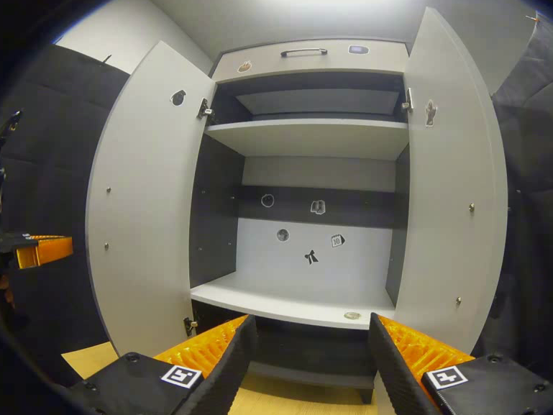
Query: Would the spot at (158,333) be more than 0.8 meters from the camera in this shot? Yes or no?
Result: no
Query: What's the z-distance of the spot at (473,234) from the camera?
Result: 0.141 meters
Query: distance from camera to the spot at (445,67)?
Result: 0.168 meters
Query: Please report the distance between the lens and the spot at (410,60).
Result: 0.305 meters
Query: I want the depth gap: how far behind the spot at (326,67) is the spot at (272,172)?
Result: 0.339 meters
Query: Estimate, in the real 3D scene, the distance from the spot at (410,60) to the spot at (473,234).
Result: 0.404 meters
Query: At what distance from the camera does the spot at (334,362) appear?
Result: 0.493 meters
